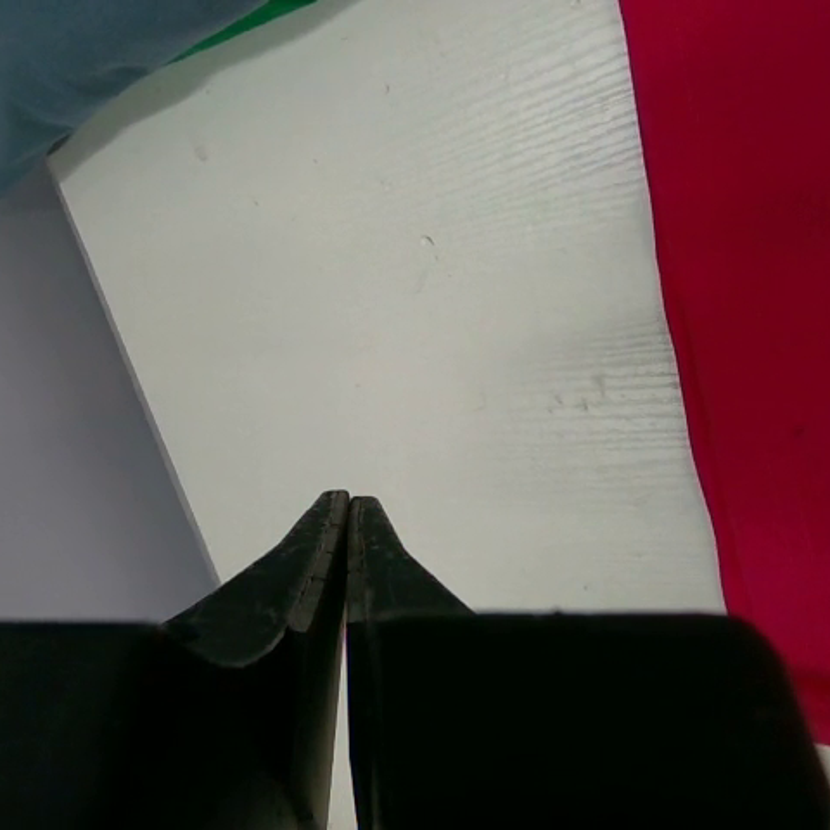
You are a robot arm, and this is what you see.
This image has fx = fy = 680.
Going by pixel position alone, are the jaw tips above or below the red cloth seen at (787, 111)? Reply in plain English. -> In the image, the jaw tips are below the red cloth seen at (787, 111).
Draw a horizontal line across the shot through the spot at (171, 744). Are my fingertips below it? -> No.
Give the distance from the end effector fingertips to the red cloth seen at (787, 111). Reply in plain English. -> The straight-line distance between the gripper tips and the red cloth is 158 millimetres.
